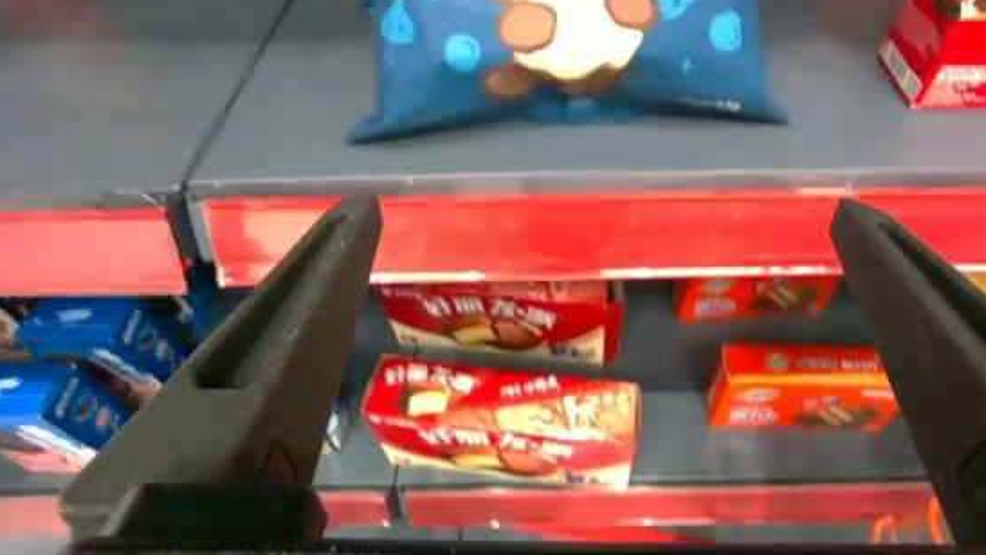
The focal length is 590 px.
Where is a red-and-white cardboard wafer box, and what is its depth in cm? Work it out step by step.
Location: (525, 426)
Edges: (362, 406), (636, 437)
Size in the image = √((636 - 362)² + (437 - 406)²) = 276 px
Real size ≈ 23.8 cm
Depth = focal length × real size / size in the image = 590 × 23.8 / 276 = 50.9 cm
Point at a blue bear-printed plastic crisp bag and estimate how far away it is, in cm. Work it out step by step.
Location: (565, 13)
Edges: (375, 24), (757, 6)
Size in the image = √((757 - 375)² + (24 - 6)²) = 382 px
Real size ≈ 16.0 cm
Depth = focal length × real size / size in the image = 590 × 16.0 / 382 = 24.7 cm
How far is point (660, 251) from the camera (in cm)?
27.5
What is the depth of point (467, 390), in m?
0.514
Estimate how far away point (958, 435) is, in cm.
8.2
